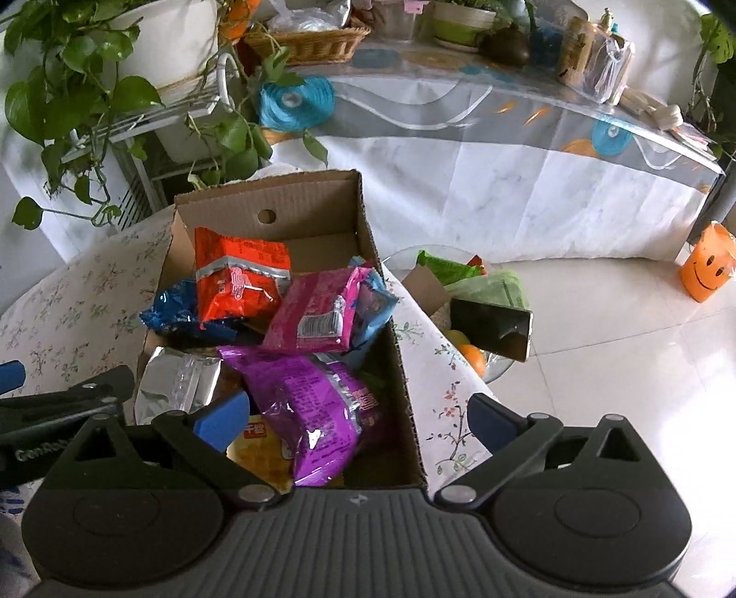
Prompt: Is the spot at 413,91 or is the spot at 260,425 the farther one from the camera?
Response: The spot at 413,91.

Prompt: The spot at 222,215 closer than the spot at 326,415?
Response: No.

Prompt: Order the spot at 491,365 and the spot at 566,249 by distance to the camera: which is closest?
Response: The spot at 491,365.

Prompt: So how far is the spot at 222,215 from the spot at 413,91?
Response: 0.316 m.

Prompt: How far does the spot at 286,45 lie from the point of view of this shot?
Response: 0.376 m.

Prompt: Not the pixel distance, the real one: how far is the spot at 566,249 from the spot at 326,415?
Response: 0.782 m.

